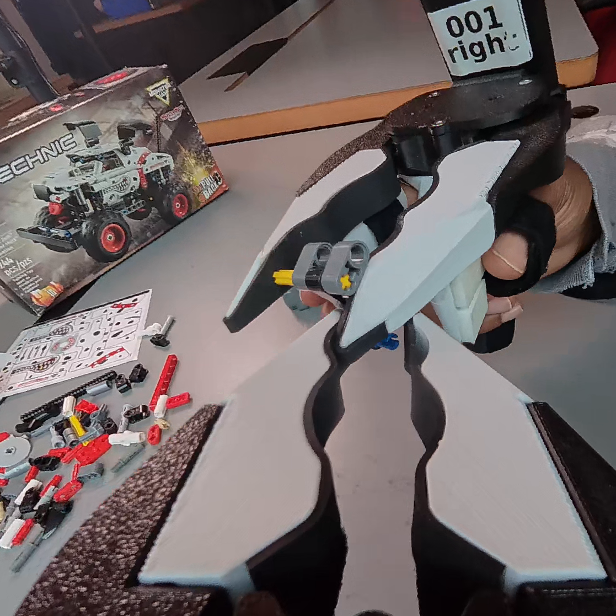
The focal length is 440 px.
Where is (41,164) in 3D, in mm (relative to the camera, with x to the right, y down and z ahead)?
(-238, -126, 486)

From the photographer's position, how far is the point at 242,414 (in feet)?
0.310

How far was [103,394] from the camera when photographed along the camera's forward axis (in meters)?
0.382

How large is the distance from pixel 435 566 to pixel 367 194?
0.143m

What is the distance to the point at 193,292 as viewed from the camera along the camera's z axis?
461 millimetres

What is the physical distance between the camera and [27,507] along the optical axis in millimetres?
305

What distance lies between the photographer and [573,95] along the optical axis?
53.8 centimetres

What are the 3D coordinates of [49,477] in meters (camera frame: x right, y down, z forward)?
(-0.173, 0.120, 0.330)

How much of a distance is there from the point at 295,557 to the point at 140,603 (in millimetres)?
21

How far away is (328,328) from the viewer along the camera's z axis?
4.82 inches

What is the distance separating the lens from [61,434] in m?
0.353

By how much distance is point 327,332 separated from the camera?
0.399 feet

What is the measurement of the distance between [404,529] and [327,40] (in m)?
1.017

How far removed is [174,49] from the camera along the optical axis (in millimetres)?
3206

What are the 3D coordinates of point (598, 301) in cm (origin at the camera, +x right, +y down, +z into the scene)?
(20.4, -0.5, 28.3)
